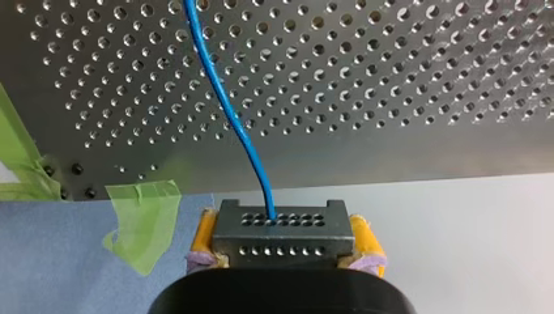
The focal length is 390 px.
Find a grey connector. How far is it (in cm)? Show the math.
Pixel: (281, 232)
Endpoints: (212, 233), (353, 234)
Apparent span = √((353 - 212)² + (234 - 233)²) = 141 px
Physical span ≈ 4.1 cm
Depth = focal length · physical span / apparent span = 390 · 4.1 / 141 = 11.3 cm
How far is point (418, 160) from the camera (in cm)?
35.7
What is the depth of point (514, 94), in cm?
31.3
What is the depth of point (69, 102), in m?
0.330
